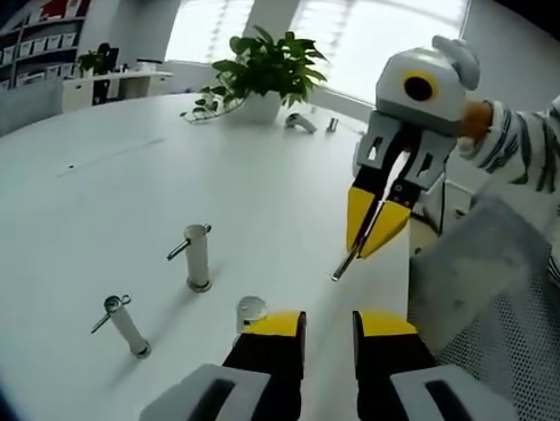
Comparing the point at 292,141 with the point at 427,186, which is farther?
the point at 292,141

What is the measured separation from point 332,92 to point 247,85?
175.1 centimetres

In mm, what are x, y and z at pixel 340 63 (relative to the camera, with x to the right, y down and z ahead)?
(551, -1479, 2067)

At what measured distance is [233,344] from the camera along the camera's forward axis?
178 mm

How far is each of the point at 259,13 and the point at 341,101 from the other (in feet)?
5.08

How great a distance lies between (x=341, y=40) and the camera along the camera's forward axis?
1962 millimetres

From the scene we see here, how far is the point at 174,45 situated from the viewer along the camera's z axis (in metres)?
2.97

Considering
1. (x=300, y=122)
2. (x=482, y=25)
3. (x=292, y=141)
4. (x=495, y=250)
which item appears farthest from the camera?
(x=482, y=25)

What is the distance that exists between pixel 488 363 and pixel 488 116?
27.3 centimetres

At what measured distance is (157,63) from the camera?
2.86 m

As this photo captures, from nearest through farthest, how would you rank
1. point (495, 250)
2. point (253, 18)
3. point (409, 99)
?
point (409, 99)
point (495, 250)
point (253, 18)

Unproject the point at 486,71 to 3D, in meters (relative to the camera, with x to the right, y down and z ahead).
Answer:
(1.811, -1.303, 1.335)

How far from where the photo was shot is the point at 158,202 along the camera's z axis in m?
0.32

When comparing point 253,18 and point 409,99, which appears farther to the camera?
point 253,18

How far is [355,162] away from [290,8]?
283.8 cm

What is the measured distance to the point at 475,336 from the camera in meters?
0.17

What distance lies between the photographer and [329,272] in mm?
276

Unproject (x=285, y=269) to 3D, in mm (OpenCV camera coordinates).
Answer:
(5, 65, 268)

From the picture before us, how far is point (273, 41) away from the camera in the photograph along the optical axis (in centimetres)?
71.6

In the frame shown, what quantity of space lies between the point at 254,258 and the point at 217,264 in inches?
1.75

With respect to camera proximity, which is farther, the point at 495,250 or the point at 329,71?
the point at 329,71

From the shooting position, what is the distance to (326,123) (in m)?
1.20

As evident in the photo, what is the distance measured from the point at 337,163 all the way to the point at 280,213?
34.2 centimetres
